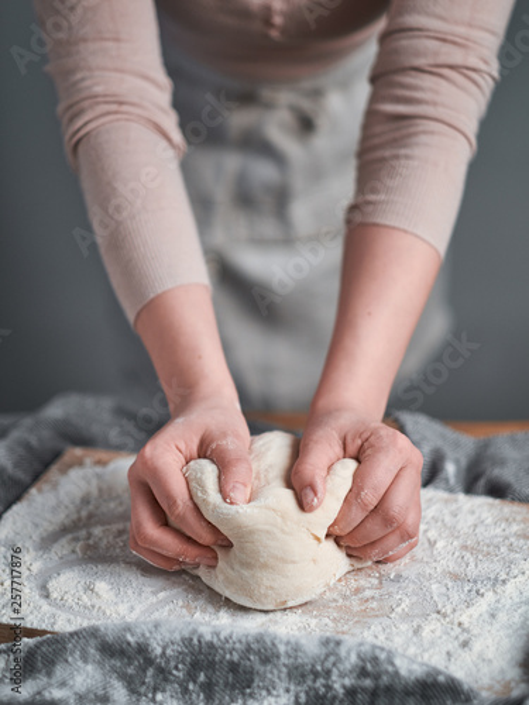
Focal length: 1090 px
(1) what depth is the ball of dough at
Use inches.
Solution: 38.0 inches
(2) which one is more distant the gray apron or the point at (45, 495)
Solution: The gray apron
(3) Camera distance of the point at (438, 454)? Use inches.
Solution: 47.7 inches
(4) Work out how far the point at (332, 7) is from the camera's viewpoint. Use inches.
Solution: 50.0 inches
